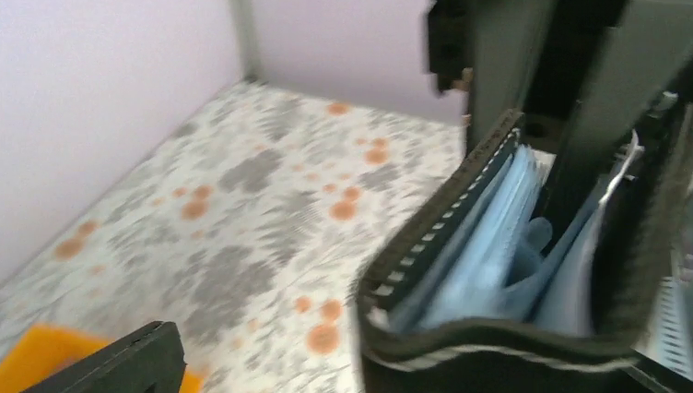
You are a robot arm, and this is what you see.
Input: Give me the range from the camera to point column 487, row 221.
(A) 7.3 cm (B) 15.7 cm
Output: A
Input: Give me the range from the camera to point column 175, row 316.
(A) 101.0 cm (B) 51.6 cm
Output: B
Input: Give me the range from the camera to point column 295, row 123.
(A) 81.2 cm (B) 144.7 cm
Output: A
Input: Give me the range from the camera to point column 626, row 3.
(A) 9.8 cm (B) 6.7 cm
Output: A
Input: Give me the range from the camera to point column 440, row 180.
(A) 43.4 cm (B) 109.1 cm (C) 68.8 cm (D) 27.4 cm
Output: C
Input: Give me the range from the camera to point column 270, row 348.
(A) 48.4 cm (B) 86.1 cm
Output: A
